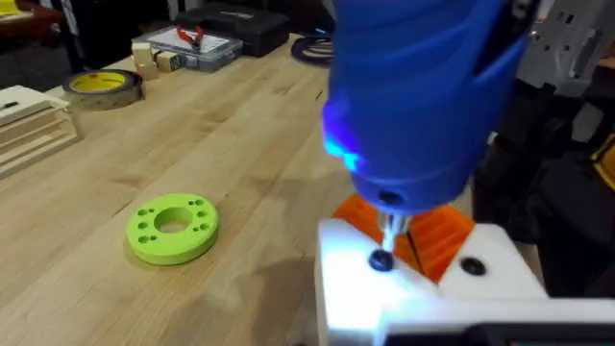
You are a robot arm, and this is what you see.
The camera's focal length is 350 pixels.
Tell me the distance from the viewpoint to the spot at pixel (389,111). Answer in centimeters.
9 cm
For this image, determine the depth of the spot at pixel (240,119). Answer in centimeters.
57 cm
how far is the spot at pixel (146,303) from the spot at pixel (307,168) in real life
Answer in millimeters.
257 mm
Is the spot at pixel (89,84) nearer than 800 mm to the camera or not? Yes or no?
yes
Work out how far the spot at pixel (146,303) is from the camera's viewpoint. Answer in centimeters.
30 cm
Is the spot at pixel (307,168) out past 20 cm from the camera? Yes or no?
yes
